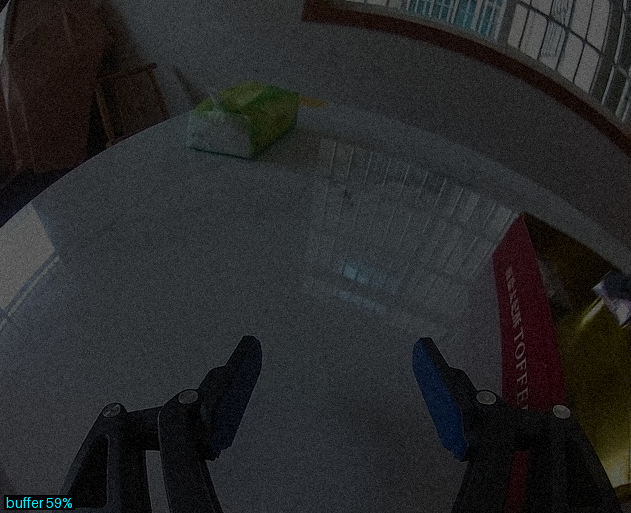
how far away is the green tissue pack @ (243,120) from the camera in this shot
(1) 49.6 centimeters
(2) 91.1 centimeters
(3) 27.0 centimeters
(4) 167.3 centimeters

(3)

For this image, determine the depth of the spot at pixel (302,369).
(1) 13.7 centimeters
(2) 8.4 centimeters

(1)

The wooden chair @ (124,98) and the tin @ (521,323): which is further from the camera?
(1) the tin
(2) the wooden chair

(2)

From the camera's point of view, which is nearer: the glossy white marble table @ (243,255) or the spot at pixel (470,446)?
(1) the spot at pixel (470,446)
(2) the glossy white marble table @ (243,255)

(1)

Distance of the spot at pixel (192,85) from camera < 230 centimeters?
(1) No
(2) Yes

(2)

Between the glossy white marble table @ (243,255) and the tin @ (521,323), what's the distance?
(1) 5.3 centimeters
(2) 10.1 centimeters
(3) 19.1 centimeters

(3)

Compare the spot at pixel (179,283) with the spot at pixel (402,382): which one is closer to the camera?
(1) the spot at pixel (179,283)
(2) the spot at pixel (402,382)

(2)

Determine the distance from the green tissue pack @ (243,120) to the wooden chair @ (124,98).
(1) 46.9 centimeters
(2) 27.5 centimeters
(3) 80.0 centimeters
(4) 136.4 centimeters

(4)

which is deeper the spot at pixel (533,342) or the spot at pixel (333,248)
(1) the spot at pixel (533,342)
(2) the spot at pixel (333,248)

(2)

